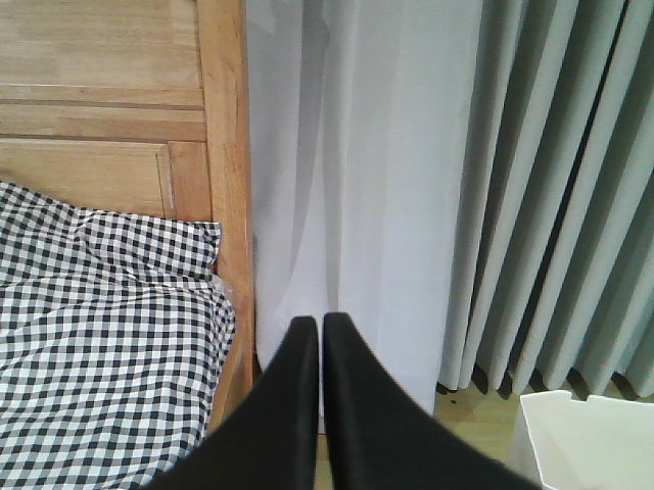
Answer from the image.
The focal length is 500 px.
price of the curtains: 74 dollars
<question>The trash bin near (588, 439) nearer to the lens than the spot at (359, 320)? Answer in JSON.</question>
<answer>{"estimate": true}</answer>
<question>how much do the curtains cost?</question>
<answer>the curtains cost 74 dollars.</answer>
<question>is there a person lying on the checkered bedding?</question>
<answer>no, nobody's there</answer>
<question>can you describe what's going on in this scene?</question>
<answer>it looks like a bedroom corner, with checkered bedding against a wooden headboard or frame on the left. pale curtains hang down to the floor behind it, and a white container sits at the lower right. the dark gripper pokes in from the bottom of the view.</answer>
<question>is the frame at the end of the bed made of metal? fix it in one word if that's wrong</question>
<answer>wood</answer>
